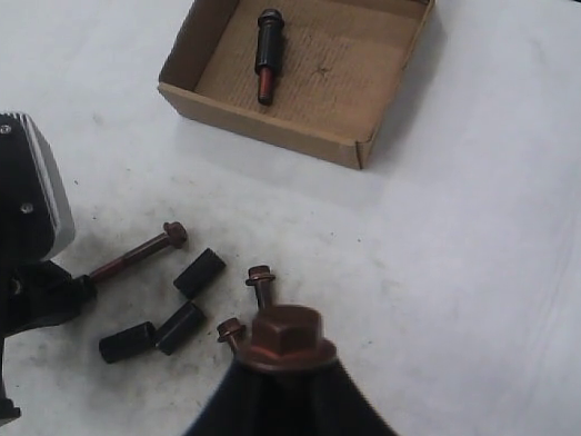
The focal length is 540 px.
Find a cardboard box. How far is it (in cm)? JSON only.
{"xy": [264, 124], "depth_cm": 36.3}
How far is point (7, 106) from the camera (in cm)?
45.2
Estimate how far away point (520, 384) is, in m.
0.315
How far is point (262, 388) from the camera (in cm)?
10.0
